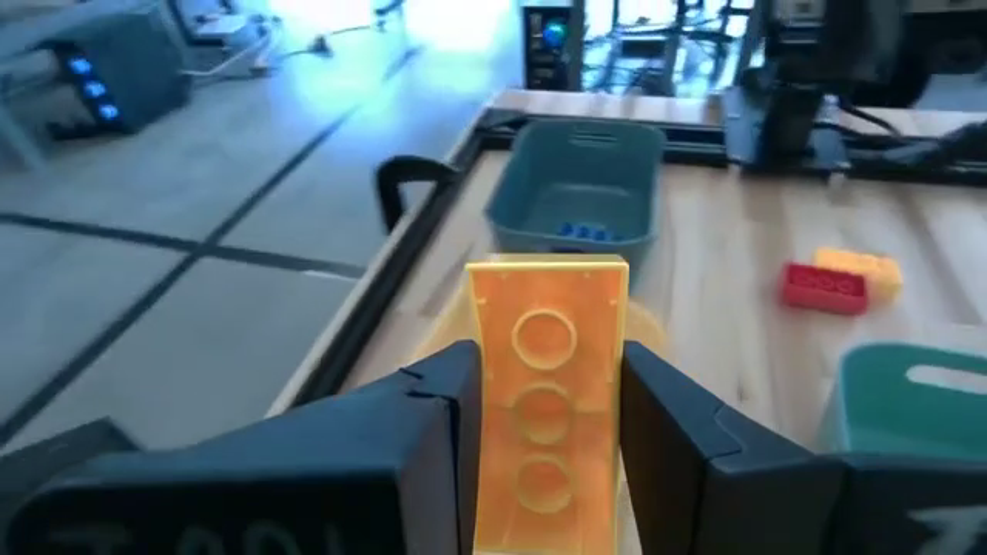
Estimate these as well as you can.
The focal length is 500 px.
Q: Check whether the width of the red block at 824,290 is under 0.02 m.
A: no
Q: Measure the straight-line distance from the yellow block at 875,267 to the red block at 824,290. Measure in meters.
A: 0.052 m
